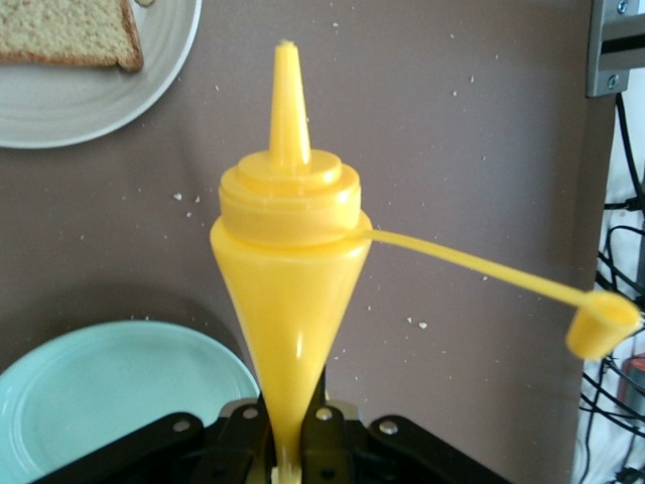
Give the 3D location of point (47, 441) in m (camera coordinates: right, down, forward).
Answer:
(-0.209, 0.148, 0.291)

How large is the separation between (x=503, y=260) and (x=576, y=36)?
208 mm

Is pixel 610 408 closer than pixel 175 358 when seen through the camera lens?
No

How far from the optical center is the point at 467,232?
0.362 m

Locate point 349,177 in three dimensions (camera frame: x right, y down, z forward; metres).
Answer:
(0.006, -0.017, 0.103)

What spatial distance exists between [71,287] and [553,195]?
0.425 metres

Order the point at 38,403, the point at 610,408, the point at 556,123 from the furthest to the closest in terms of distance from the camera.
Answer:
the point at 610,408 → the point at 556,123 → the point at 38,403

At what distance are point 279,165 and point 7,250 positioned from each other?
0.247 metres

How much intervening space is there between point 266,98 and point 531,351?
15.55 inches

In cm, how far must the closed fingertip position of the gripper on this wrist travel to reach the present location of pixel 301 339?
6.4

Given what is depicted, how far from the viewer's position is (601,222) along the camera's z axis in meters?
0.415

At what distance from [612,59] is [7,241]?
0.484 metres

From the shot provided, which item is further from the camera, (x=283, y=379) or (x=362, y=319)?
(x=362, y=319)

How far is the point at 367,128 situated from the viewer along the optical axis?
0.303 meters

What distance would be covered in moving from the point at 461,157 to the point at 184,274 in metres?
0.247

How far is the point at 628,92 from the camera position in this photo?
366mm

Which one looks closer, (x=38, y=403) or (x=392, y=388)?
(x=38, y=403)

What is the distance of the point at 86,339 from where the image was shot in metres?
0.266

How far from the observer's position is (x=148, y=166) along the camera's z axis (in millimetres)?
262

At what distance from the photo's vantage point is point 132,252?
0.274m

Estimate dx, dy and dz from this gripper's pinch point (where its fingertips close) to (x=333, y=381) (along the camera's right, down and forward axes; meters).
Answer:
(0.018, 0.069, 0.201)

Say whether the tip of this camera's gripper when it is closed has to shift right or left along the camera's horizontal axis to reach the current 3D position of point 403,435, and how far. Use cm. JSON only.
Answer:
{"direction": "right", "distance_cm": 3.2}

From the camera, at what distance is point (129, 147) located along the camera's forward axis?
0.836ft

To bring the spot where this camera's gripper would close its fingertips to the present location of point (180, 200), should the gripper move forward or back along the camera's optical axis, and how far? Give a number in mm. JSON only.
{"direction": "forward", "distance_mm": 111}

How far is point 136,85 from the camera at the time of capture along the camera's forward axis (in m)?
0.232

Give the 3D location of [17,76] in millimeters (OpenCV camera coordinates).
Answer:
(-176, -96, 221)

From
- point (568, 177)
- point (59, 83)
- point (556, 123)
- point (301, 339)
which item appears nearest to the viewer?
point (301, 339)
